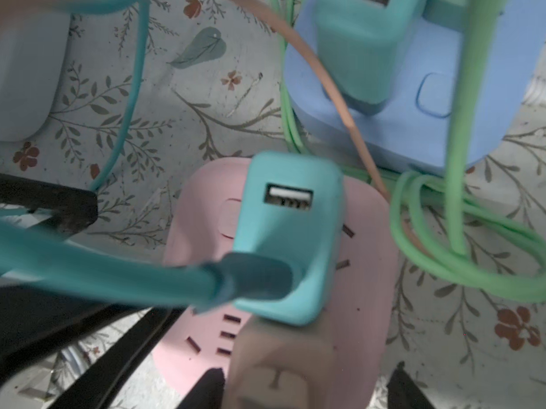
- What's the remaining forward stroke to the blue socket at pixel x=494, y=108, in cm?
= 5.9
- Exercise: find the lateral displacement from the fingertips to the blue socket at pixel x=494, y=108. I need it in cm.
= 7.5 right
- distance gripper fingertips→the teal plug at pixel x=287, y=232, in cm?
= 5.0
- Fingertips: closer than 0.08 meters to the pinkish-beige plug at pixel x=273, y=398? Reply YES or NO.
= YES
